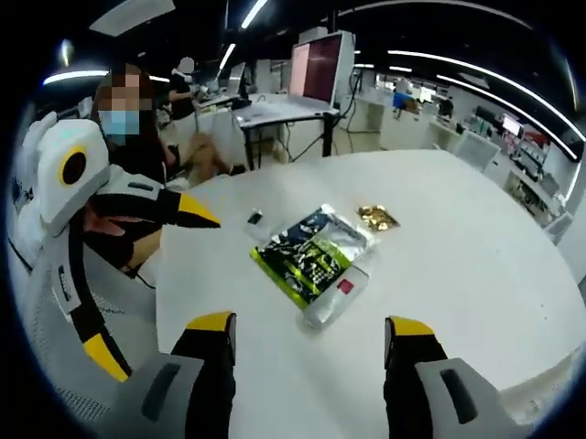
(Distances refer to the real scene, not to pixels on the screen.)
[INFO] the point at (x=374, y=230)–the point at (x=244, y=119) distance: 0.4 metres
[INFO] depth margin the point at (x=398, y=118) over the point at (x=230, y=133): 0.7 metres
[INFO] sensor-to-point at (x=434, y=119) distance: 1.8 metres
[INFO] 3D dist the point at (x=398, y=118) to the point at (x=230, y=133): 2.2 metres
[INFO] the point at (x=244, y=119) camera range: 0.4 metres
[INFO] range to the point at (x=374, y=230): 0.3 metres
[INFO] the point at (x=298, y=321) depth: 0.2 metres
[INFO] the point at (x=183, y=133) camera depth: 1.4 metres
